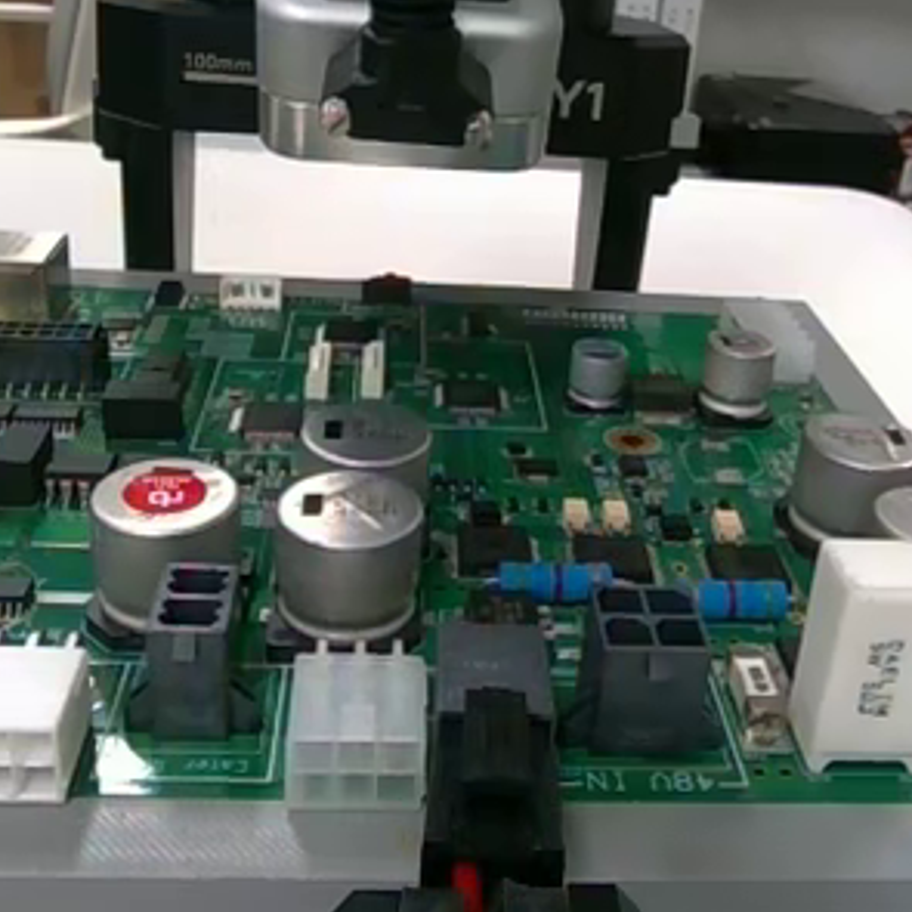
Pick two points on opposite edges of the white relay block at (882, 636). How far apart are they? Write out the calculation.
True span ≈ 2.5 cm
Edge pixels: (858, 763), (901, 545)
Span in the image = √((901 - 858)² + (763 - 545)²) = 222 px
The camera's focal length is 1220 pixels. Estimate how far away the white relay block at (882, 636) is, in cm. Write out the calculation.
Distance = focal length × true span / span in the image = 1220 × 2.5 / 222 = 13.7 cm
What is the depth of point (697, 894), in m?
0.120
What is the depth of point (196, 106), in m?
0.222
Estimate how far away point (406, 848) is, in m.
0.123
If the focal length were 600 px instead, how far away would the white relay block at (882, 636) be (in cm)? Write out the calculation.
Distance = focal length × true span / span in the image = 600 × 2.5 / 222 = 6.8 cm
